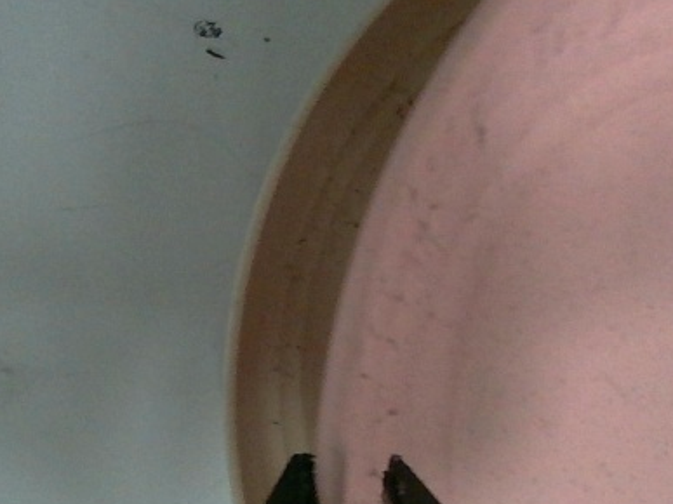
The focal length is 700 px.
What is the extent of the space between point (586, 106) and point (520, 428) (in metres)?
0.059

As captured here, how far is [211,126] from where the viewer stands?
150 millimetres

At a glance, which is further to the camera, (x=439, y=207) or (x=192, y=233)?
(x=192, y=233)

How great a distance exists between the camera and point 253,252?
14.6 cm

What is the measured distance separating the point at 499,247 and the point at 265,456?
6.6cm

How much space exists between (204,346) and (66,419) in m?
0.033

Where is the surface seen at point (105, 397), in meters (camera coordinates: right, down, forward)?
(-0.050, 0.031, 0.143)

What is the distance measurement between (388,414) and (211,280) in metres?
0.055

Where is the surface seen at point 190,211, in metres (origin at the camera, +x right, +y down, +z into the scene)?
(-0.032, -0.009, 0.149)

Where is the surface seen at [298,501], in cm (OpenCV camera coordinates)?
(-0.5, 3.0, 8.2)

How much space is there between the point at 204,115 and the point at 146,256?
1.28 inches

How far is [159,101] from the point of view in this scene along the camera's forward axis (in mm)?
147

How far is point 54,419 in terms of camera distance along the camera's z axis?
140mm

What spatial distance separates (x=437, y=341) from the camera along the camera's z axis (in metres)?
0.120

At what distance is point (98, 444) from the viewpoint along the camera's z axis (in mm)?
142

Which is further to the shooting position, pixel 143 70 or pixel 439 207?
pixel 143 70

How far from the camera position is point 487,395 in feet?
0.412

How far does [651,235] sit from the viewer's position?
13.8 cm

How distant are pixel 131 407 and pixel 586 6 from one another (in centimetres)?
11.6

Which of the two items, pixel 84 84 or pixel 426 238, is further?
pixel 84 84

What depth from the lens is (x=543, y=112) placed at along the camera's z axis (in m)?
0.127
